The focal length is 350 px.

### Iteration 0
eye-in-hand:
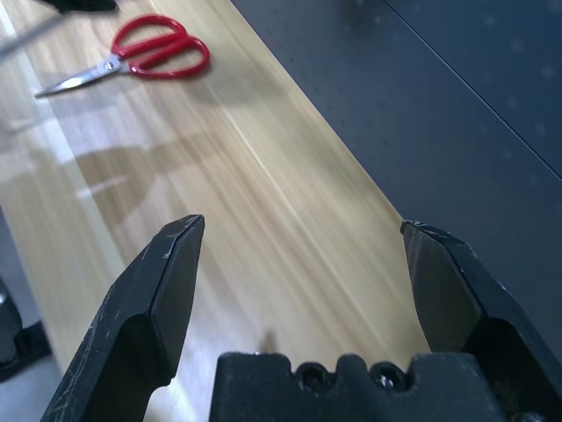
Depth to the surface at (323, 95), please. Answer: The surface at (323, 95) sits 35.2cm from the camera.

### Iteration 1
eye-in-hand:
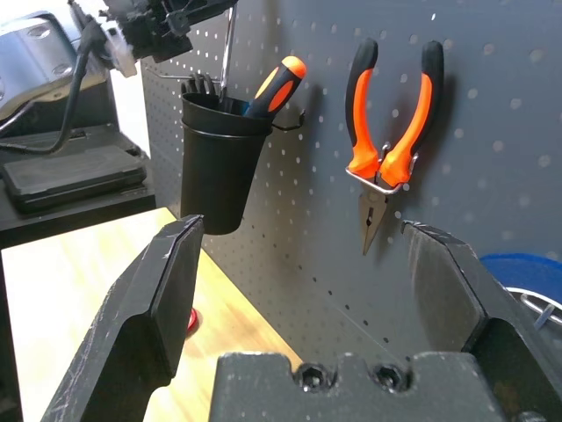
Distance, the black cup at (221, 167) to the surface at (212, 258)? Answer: The estimated distance from the surface at (212, 258) to the black cup at (221, 167) is 32.7cm.
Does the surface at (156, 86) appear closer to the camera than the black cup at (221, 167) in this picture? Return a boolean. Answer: false
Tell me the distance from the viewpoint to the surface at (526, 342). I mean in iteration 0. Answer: In camera coordinates, the surface at (526, 342) has a depth of 7.0cm.
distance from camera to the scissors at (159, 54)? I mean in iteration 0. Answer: Looking through the camera, the scissors at (159, 54) is about 34.1cm away.
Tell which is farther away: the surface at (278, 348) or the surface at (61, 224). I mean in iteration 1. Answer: Comparing how far the surface at (278, 348) and the surface at (61, 224) are from the camera, the farther is the surface at (61, 224).
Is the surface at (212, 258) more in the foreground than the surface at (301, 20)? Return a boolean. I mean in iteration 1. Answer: false
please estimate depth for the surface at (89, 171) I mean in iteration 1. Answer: The distance between the lens and the surface at (89, 171) is 94.6cm.
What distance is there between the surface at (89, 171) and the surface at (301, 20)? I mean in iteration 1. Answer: The real-world distance between the surface at (89, 171) and the surface at (301, 20) is approximately 83.2cm.
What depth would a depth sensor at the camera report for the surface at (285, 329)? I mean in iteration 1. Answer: Seen from the camera, the surface at (285, 329) lies at a depth of 45.7cm.
